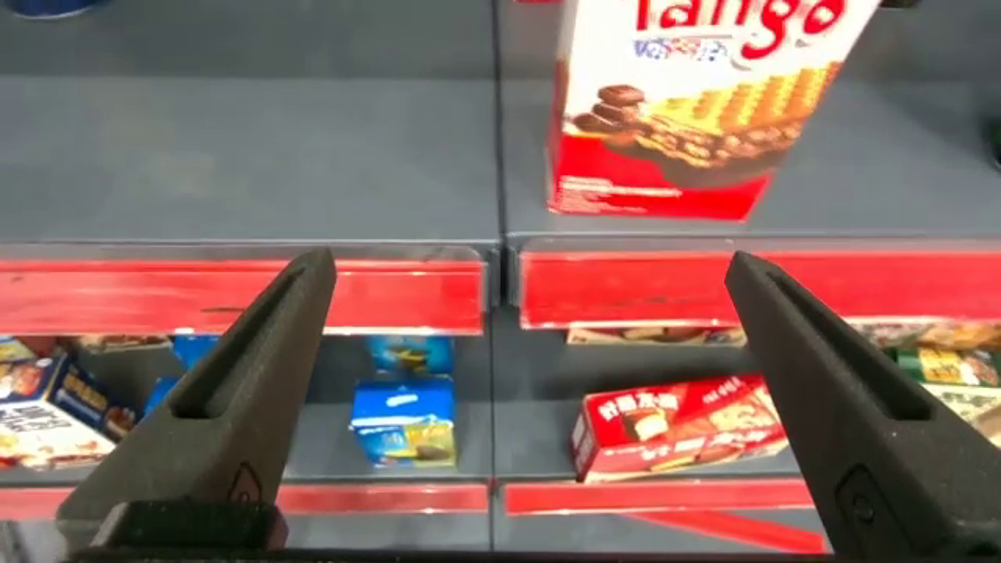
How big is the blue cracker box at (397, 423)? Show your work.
Actual size ≈ 9.9 cm
Edges: (350, 425), (452, 421)
Size in the image = √((452 - 350)² + (425 - 421)²) = 102 px
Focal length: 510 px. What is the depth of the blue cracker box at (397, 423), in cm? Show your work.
Depth = focal length × actual size / size in the image = 510 × 9.9 / 102 = 49.5 cm
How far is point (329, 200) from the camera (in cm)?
27.2
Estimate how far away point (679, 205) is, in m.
0.25
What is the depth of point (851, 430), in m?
0.08
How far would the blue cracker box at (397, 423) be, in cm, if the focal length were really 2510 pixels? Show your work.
Depth = focal length × actual size / size in the image = 2510 × 9.9 / 102 = 243.6 cm
